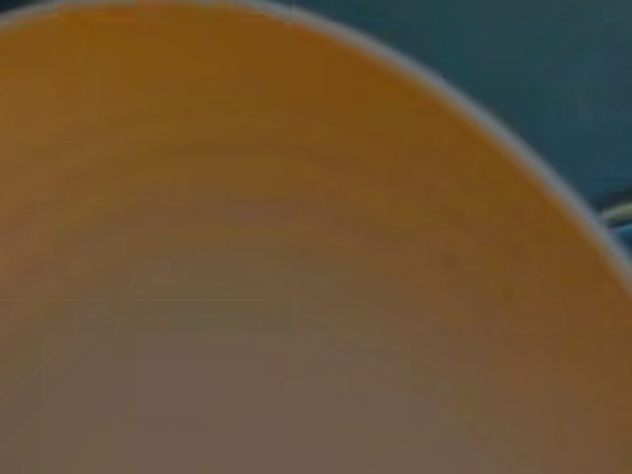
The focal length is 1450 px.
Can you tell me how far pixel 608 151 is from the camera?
0.303m

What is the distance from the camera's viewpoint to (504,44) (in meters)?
0.314

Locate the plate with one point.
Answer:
(202, 407)

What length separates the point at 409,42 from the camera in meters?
0.323

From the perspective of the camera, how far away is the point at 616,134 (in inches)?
11.90
